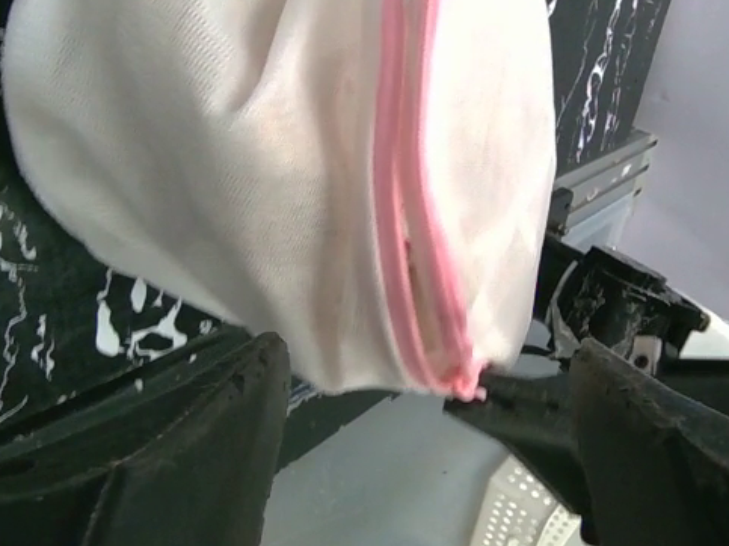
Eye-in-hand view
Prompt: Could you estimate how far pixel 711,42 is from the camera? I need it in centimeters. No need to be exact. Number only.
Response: 59

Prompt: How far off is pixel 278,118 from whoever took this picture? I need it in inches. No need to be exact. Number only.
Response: 6

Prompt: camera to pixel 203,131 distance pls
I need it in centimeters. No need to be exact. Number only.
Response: 14

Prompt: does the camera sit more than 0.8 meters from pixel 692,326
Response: no

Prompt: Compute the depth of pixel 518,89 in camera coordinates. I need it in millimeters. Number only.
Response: 161

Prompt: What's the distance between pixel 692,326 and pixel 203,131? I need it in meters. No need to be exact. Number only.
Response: 0.37

